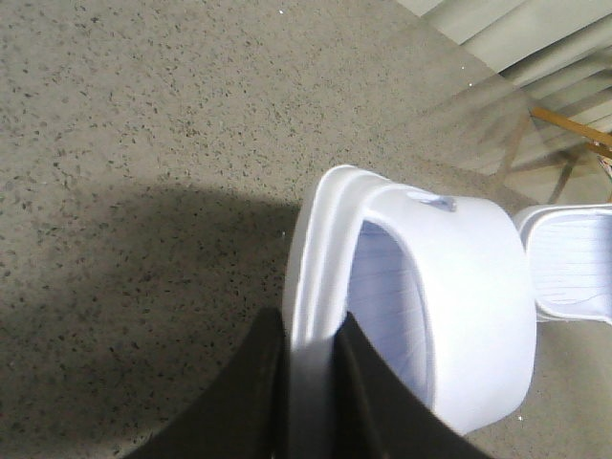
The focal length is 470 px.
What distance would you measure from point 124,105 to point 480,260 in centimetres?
18.1

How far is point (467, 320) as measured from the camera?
0.471 feet

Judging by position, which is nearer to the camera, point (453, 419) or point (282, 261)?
point (453, 419)

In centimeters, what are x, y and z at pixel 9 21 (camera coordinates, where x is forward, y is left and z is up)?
(20.5, 12.9, 8.2)

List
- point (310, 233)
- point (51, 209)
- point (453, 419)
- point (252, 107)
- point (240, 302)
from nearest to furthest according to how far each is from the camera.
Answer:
1. point (310, 233)
2. point (453, 419)
3. point (51, 209)
4. point (240, 302)
5. point (252, 107)

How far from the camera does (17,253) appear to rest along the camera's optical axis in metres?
0.178

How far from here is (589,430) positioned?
22.90 inches

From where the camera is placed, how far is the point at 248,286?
0.255 m

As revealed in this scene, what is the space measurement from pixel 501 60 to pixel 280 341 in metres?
0.842

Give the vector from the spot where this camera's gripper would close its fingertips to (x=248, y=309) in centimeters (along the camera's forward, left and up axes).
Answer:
(13.3, 3.1, -1.9)

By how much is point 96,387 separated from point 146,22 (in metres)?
0.191

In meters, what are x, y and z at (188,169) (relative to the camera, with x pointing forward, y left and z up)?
(0.251, 0.063, 0.022)

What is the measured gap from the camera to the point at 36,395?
166 mm

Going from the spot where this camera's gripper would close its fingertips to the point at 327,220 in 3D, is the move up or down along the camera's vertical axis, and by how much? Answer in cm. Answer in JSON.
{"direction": "up", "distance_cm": 3.1}

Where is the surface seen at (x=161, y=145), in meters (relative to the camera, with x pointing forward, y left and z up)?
(0.243, 0.075, 0.033)

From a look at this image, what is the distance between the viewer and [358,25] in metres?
0.475

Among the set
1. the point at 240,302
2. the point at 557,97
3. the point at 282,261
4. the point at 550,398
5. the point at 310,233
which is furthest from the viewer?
the point at 557,97

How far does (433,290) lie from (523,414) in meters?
0.403

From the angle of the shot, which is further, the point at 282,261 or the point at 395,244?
the point at 282,261

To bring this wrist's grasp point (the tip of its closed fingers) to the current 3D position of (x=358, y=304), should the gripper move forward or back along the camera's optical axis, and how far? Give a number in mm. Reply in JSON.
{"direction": "forward", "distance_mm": 39}

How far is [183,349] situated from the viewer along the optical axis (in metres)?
0.214

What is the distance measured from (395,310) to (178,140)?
0.505ft

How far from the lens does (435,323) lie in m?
0.134

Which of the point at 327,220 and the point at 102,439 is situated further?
the point at 102,439

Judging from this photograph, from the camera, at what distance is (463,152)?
0.582 m

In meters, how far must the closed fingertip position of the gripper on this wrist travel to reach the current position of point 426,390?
0.044

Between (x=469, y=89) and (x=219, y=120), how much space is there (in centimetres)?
51.3
